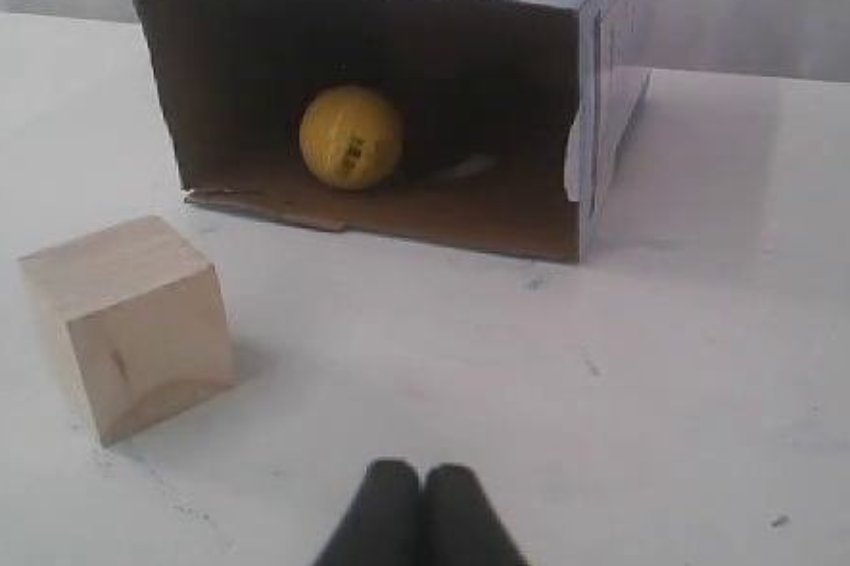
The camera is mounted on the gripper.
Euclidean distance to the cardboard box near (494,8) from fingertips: 34.2cm
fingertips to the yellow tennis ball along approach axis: 42.4cm
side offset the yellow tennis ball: Left: 3.5cm
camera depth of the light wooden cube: 36.2cm
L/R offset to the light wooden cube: Left: 10.9cm
